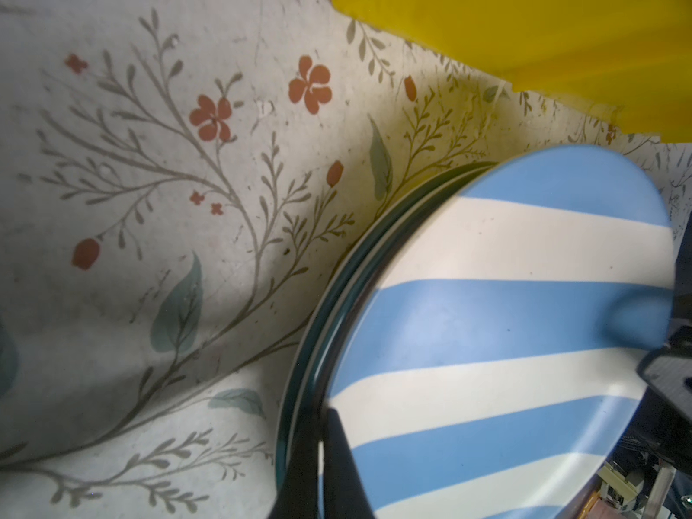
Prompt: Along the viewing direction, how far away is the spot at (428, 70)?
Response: roughly 13 cm

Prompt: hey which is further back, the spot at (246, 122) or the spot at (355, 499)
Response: the spot at (246, 122)

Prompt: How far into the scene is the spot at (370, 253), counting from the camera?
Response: roughly 9 cm

